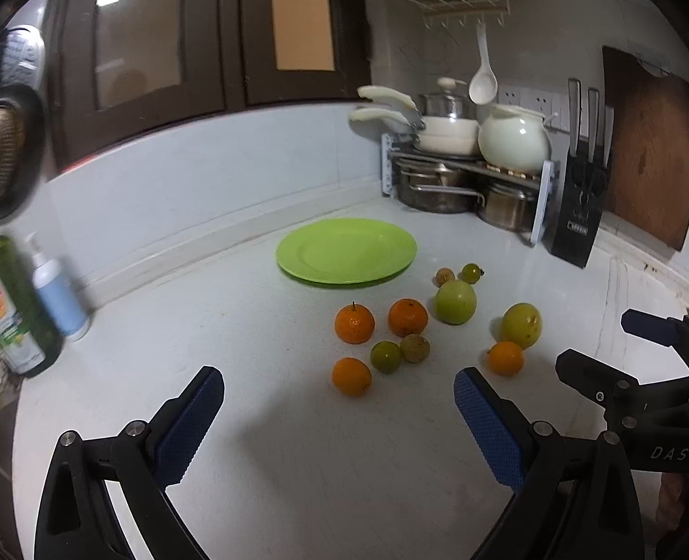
Q1. how far away is the spot at x=531, y=142 from the camera in this shot
(Unit: centimetres) Roughly is fine.
A1. 38

Q2. Tell me the distance from the viewpoint to the spot at x=555, y=410. (Unit: centimetres) Roughly is fine.
A2. 19

Q3. farther from camera: the spot at x=253, y=508 or the spot at x=147, y=161?
A3. spot at x=147, y=161

Q4. What's nearer the camera in this picture, the spot at x=467, y=430 or the spot at x=273, y=506?
A4. spot at x=273, y=506

Q5. What's the camera's distance to the spot at x=463, y=393? (Unit: centimetres) Roughly is fine.
A5. 10

Q6. Measure the straight-line distance from the spot at x=531, y=142 to the spot at x=467, y=430. (Unit: centimetres) Roughly is fine.
A6. 47

